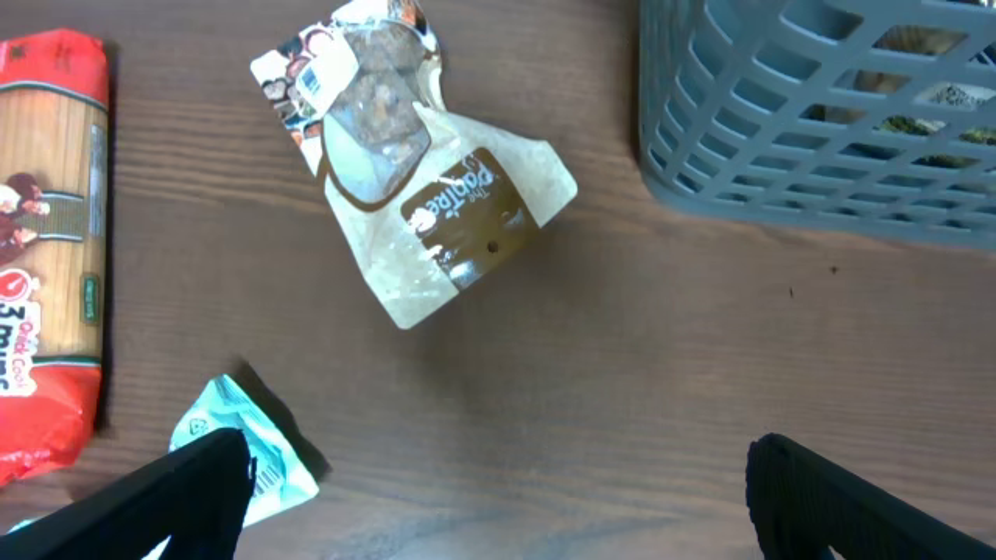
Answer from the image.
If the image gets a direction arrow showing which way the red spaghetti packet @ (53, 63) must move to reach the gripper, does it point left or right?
Right
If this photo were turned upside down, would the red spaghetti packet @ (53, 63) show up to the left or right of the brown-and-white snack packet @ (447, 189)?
Right
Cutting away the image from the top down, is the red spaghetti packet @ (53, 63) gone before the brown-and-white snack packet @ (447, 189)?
Yes
